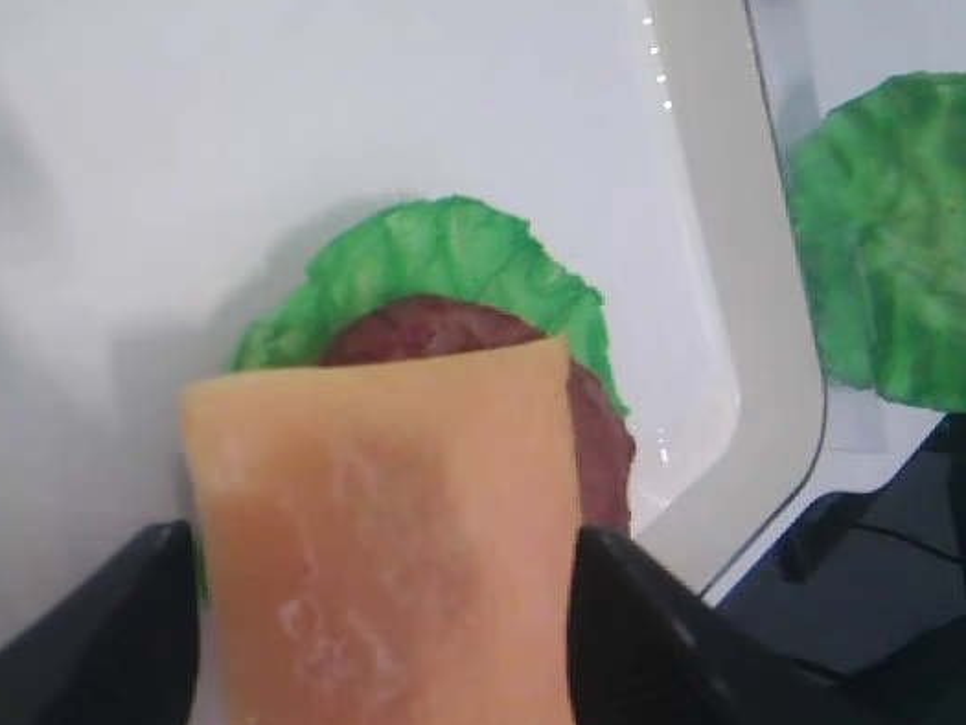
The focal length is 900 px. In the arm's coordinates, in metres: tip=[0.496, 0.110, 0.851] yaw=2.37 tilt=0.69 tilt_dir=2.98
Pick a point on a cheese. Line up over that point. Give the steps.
Cheese: at (387, 508)
Spot straight below the gripper: (312, 538)
Offset right in the image ≈ 0.013 m
Offset up in the image ≈ 0.003 m
Image right, in the arm's axes = (cos(yaw), sin(yaw)) = (cos(2.37), sin(2.37)) = (-0.717, 0.697)
Image up, in the arm's axes = (-sin(yaw), cos(yaw)) = (-0.697, -0.717)
Move = offset right × image right + offset up × image up = 0.013 × (-0.717, 0.697) + 0.003 × (-0.697, -0.717) = (-0.011, 0.007) m
Goal = tip + move = (0.496, 0.110) + (-0.011, 0.007) = (0.485, 0.117) m
Length of the move = √((-0.011)² + 0.007²) = 0.013 m
Lined up before the move (within 0.02 m)? 0.013 < 0.02, so yes
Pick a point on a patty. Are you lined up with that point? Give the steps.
Patty: at (411, 328)
Spot straight below the gripper: (312, 538)
Offset right in the image ≈ 0.028 m
Offset up in the image ≈ 0.033 m
Image right, in the arm's axes = (cos(yaw), sin(yaw)) = (cos(2.37), sin(2.37)) = (-0.717, 0.697)
Image up, in the arm's axes = (-sin(yaw), cos(yaw)) = (-0.697, -0.717)
Move = offset right × image right + offset up × image up = 0.028 × (-0.717, 0.697) + 0.033 × (-0.697, -0.717) = (-0.043, -0.004) m
Goal = tip + move = (0.496, 0.110) + (-0.043, -0.004) = (0.453, 0.106) m
Length of the move = √((-0.043)² + (-0.004)²) = 0.043 m
Lined up (within 0.02 m)? 0.043 ≥ 0.02, so no
